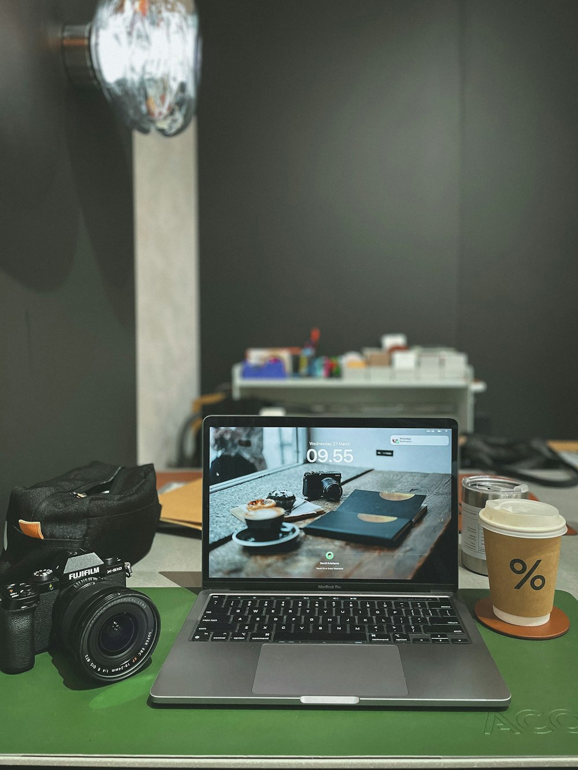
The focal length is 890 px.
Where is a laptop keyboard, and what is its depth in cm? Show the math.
Pixel: (330, 620)
Edge pixels: (200, 620), (459, 622)
Apparent span = √((459 − 200)² + (622 − 620)²) = 259 px
True span ≈ 25.6 cm
Distance from the camera = focal length × true span ÷ apparent span = 890 × 25.6 ÷ 259 = 88.0 cm
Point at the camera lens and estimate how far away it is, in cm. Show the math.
Pixel: (107, 628)
Edge pixels: (64, 591), (147, 660)
Apparent span = √((147 − 64)² + (660 − 591)²) = 108 px
True span ≈ 9.9 cm
Distance from the camera = focal length × true span ÷ apparent span = 890 × 9.9 ÷ 108 = 81.6 cm
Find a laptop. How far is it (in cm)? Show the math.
Pixel: (329, 572)
Edge pixels: (311, 418), (348, 705)
Apparent span = √((348 − 311)² + (705 − 418)²) = 289 px
True span ≈ 30.1 cm
Distance from the camera = focal length × true span ÷ apparent span = 890 × 30.1 ÷ 289 = 92.7 cm
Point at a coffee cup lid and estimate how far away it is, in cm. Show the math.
Pixel: (522, 518)
Edge pixels: (480, 513), (565, 524)
Apparent span = √((565 − 480)² + (524 − 513)²) = 86 px
True span ≈ 8.6 cm
Distance from the camera = focal length × true span ÷ apparent span = 890 × 8.6 ÷ 86 = 89.0 cm
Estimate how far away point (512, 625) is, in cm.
88.5
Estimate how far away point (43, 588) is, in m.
0.84
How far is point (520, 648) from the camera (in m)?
0.85
